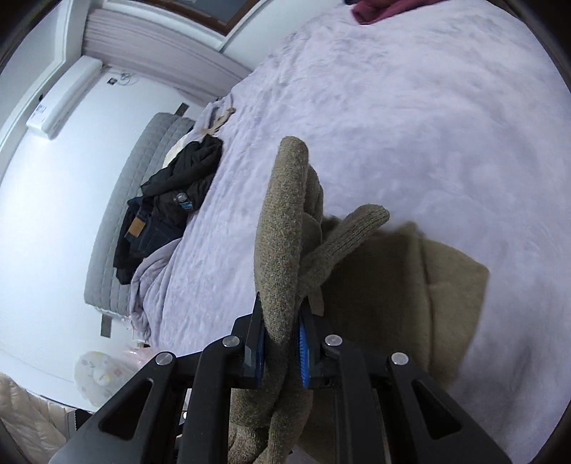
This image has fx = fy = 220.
(1) Work out how far point (102,292) is from the camera's viewpoint. Use a full sentence.
Solution: Along the camera's viewing axis, point (102,292) is 112.4 centimeters out.
(2) how far away is point (143,155) from the camera in this shot
Use a full sentence.
Solution: Along the camera's viewing axis, point (143,155) is 138.0 centimeters out.
(3) Is point (126,95) farther from the camera than point (254,382), or is it the other way around? Use a full sentence.
Solution: Of point (126,95) and point (254,382), the one farther from the camera is point (126,95).
